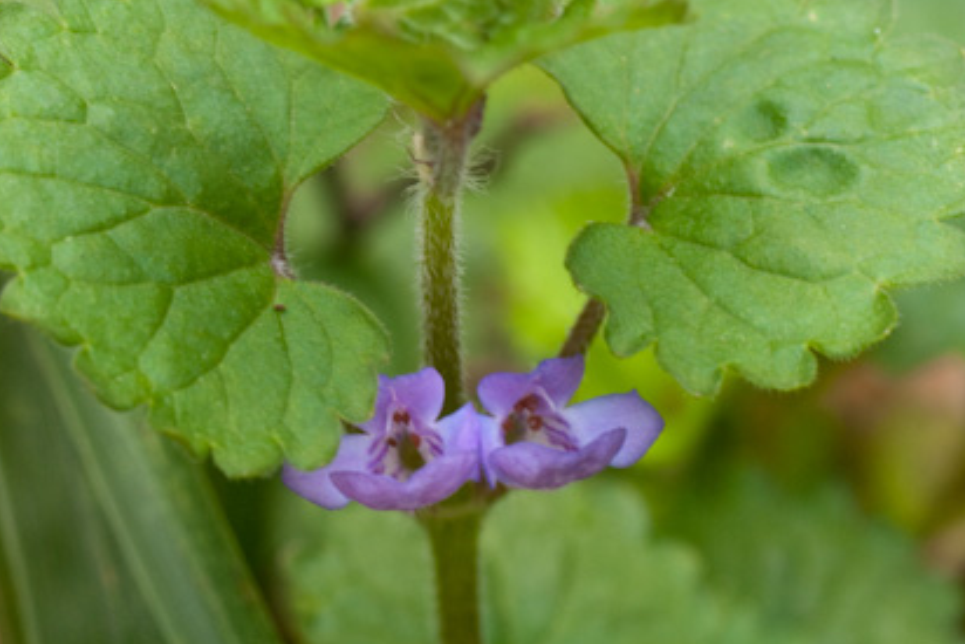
Query: What's the purple flower at (x=399, y=450)'s width? (in millimetres) Number only.
Result: 10
Query: What width must the gripper clear to close on the scalloped green leaf at (x=160, y=209)? (in millimetres) Number only.
Result: 30
Query: Compute the depth of the purple flower at (x=399, y=450) in camera coordinates. (in millimetres) Number only.
Result: 151
